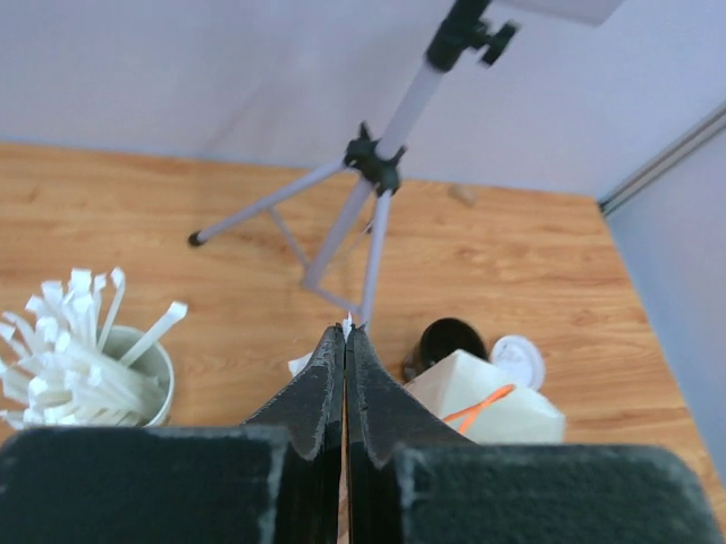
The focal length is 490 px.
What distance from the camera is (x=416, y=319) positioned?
29.27 inches

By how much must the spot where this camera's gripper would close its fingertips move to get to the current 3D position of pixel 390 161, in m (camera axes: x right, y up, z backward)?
(0.031, 0.120, -0.303)

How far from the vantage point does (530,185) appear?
0.97m

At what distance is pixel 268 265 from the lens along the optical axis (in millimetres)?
697

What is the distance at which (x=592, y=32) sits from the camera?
66.5 centimetres

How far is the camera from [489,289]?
0.82 metres

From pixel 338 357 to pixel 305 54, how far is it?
583 mm

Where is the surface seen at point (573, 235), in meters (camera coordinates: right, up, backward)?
(0.410, 0.072, -0.965)

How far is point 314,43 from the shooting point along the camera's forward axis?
0.60 metres

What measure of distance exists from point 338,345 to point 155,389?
1.271 feet

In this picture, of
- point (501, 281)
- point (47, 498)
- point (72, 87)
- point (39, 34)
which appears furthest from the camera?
point (501, 281)

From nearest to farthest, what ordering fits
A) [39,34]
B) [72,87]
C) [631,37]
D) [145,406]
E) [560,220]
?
[145,406]
[39,34]
[72,87]
[631,37]
[560,220]

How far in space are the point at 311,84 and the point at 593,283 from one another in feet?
2.05

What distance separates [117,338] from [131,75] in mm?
343

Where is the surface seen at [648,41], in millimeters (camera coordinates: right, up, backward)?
(401, 325, -696)

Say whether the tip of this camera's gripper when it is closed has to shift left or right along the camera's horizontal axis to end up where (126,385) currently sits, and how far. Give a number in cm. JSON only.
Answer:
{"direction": "left", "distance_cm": 20.1}

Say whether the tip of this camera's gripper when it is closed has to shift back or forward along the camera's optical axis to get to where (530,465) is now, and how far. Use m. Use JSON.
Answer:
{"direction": "back", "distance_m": 0.116}

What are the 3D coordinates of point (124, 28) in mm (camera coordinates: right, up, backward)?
(-268, 273, -542)

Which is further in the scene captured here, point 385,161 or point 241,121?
point 241,121

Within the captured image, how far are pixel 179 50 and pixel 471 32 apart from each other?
15.21 inches

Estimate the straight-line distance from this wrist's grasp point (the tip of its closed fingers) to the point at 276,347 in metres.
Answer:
0.51

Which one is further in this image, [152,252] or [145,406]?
[152,252]

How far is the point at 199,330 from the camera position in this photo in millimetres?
617

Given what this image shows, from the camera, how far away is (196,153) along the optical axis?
0.73 metres

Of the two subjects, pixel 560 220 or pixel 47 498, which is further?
pixel 560 220

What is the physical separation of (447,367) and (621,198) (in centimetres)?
80.6

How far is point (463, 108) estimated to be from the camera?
0.75 metres
